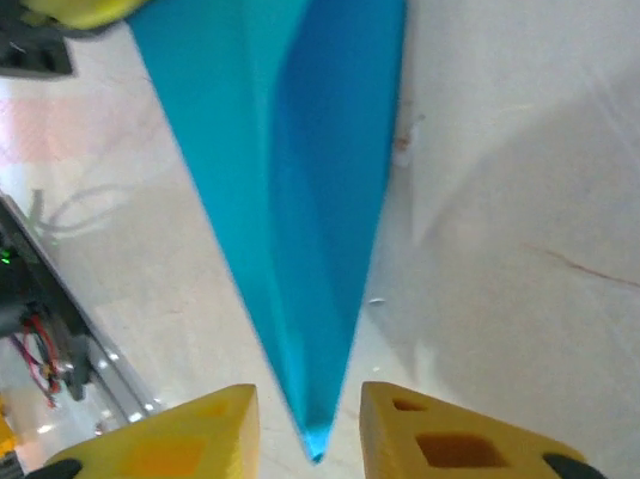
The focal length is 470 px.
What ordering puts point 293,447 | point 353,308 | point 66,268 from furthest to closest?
point 66,268, point 293,447, point 353,308

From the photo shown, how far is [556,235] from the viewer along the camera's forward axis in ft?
0.248

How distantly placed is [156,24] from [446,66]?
0.290 ft

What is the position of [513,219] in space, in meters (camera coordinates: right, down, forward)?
(0.032, -0.003, 0.080)

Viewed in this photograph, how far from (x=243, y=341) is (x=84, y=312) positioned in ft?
0.569

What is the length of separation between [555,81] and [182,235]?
12.8cm

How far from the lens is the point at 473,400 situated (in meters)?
0.095

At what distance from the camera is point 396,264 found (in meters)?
0.100

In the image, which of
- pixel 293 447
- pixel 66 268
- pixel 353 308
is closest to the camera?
pixel 353 308

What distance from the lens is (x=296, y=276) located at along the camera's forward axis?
0.113 metres

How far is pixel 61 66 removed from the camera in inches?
5.17

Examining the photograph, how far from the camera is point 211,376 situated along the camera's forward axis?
175 millimetres

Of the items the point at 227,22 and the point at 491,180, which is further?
the point at 227,22

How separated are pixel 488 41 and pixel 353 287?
5.5 centimetres

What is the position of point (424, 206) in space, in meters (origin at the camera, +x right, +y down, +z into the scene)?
(0.020, -0.006, 0.091)

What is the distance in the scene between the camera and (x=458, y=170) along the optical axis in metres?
0.084

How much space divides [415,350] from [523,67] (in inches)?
2.33

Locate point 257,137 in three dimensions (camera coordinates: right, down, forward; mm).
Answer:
(-15, -25, 114)

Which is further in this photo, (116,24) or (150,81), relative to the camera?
(150,81)

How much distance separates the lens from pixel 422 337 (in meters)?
0.100

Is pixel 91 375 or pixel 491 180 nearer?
pixel 491 180

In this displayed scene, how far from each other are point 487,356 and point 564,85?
4.9 cm

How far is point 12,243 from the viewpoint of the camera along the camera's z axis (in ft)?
1.109
